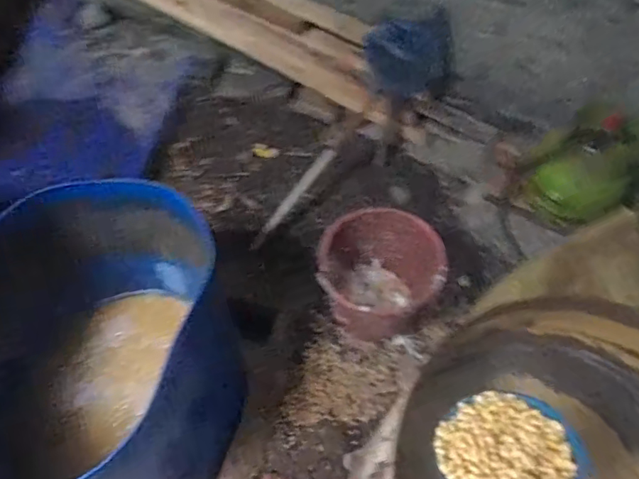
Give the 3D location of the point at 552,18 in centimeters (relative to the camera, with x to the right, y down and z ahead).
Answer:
(59.6, -56.8, 134.7)

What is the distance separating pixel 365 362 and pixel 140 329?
597 millimetres

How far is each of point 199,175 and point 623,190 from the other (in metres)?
1.23

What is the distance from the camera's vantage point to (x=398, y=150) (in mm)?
1747

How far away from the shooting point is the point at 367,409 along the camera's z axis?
125.9 cm

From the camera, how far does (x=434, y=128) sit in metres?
1.72

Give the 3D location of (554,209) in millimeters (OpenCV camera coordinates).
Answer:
(622, -78, 1382)

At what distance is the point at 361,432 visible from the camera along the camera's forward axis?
4.018 feet

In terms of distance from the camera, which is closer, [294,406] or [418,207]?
[294,406]

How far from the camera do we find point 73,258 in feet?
4.26

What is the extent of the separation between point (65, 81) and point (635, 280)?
1.94 meters

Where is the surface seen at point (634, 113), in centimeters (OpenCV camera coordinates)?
(82.2, -32.8, 137.3)

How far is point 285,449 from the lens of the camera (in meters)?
1.22

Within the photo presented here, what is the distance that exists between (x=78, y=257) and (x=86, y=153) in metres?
0.58

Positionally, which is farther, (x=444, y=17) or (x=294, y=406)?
(x=444, y=17)

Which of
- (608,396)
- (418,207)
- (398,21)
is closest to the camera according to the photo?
(608,396)

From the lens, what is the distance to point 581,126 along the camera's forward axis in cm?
147.1

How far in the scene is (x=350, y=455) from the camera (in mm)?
1165

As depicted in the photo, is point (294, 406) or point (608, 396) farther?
point (294, 406)

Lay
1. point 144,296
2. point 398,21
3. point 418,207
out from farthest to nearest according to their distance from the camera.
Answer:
1. point 418,207
2. point 398,21
3. point 144,296

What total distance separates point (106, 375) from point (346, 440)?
634mm

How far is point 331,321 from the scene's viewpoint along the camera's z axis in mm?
1377

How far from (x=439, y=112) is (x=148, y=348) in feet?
3.71
